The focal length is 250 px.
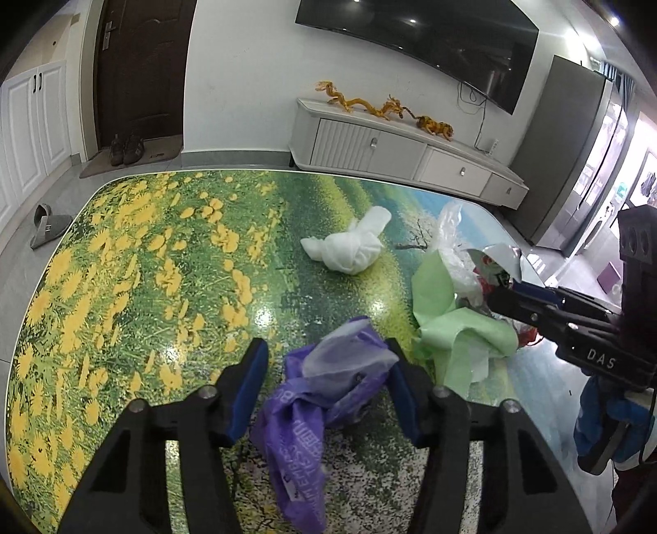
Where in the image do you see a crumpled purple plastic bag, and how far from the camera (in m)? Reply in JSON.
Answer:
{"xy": [312, 394], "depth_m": 0.091}

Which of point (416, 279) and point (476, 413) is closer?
point (476, 413)

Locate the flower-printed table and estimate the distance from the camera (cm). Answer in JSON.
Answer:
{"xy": [123, 267], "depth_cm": 14.4}

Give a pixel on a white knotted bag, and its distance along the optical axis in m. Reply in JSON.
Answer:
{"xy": [349, 246], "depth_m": 0.167}

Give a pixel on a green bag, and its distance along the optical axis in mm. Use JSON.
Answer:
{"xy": [451, 328], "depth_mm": 121}

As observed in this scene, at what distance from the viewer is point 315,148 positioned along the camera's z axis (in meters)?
1.006

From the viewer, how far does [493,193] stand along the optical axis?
1.439 m

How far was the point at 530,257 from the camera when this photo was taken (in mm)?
1412

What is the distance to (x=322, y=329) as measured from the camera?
152 millimetres

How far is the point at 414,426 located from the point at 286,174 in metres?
0.275

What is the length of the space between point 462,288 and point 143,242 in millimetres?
245

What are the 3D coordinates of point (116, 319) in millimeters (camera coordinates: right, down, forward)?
(-133, 27, 118)

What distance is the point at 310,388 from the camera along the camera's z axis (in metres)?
0.092

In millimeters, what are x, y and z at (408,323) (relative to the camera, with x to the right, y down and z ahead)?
(59, 33, 169)

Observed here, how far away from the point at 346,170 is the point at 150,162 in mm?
1187

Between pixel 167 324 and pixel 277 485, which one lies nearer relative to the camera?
pixel 277 485

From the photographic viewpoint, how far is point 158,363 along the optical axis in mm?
111

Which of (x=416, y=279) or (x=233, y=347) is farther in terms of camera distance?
(x=416, y=279)

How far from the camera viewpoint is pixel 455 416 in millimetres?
61

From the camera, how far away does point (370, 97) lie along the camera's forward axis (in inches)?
43.58

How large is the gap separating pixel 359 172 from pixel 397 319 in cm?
112.9

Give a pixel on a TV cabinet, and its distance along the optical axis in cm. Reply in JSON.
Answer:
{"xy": [390, 152], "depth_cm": 109.8}

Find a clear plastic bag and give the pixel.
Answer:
[451,230]
